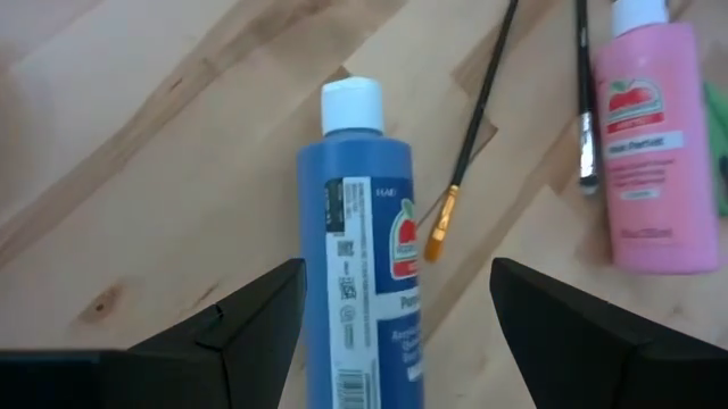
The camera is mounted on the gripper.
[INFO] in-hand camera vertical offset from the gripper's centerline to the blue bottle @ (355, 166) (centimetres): up by 2
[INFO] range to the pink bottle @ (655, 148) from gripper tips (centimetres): 18
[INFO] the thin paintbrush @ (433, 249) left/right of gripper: right
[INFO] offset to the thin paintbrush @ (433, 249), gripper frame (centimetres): right by 2, down by 3, forward by 8
